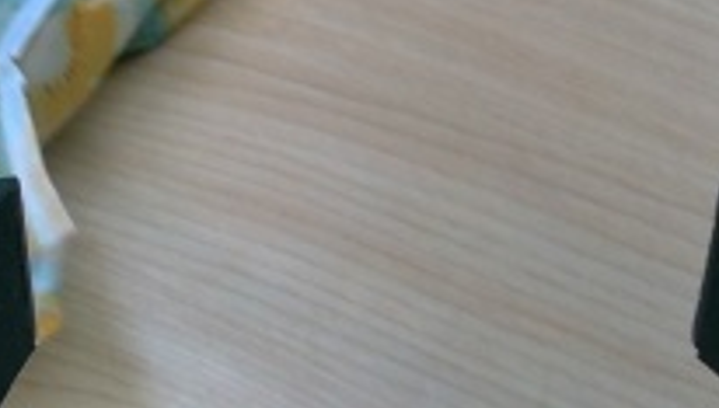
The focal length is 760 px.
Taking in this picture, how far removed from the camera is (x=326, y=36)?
0.237 m

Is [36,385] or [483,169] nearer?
[36,385]

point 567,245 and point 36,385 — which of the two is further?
point 567,245

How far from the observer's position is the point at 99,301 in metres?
0.182

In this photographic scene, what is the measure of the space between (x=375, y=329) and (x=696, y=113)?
0.385 ft

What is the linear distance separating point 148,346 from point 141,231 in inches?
1.26

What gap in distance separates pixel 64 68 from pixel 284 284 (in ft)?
0.253

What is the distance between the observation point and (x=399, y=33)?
0.239m

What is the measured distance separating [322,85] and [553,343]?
0.320 ft

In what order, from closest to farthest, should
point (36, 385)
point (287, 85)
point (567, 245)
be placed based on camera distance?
point (36, 385) → point (567, 245) → point (287, 85)

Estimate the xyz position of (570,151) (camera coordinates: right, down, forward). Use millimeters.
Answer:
(58, -15, 215)

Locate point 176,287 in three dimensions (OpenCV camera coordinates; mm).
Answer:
(-45, 21, 186)

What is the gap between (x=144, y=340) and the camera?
0.582 feet

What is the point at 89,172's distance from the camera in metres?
0.203

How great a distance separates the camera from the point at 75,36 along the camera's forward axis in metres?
0.184

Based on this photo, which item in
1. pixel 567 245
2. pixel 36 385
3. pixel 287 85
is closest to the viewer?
pixel 36 385

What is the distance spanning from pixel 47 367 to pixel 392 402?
0.079 meters

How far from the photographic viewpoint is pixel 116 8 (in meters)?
0.194

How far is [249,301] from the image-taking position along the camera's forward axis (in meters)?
0.185

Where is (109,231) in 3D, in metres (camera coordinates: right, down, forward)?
(-0.065, 0.007, 0.193)

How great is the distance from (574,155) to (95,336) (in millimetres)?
135

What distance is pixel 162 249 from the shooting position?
192 mm

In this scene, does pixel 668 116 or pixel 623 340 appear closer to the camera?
pixel 623 340
